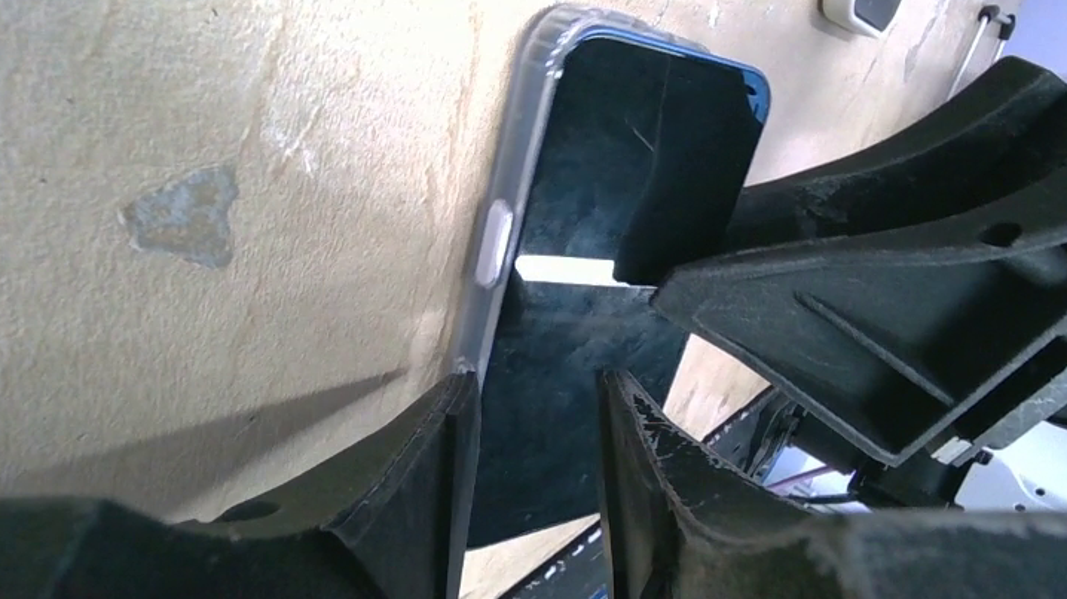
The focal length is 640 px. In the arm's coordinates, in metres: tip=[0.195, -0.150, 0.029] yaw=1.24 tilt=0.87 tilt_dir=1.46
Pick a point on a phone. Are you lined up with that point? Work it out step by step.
Phone: at (635, 112)
Spot straight below the gripper: (494, 352)
Offset right in the picture ≈ 0.044 m
Offset up in the picture ≈ 0.049 m
Picture right, in the arm's axes = (cos(yaw), sin(yaw)) = (cos(1.24), sin(1.24)) = (0.325, 0.946)
Picture up, in the arm's axes = (-sin(yaw), cos(yaw)) = (-0.946, 0.325)
Move = offset right × picture right + offset up × picture up = 0.044 × (0.325, 0.946) + 0.049 × (-0.946, 0.325) = (-0.032, 0.058) m
New position = tip + move = (0.195, -0.150) + (-0.032, 0.058) = (0.163, -0.092) m
Distance to move = √((-0.032)² + 0.058²) = 0.066 m
Lined up (within 0.02 m)? 0.066 ≥ 0.02, so no
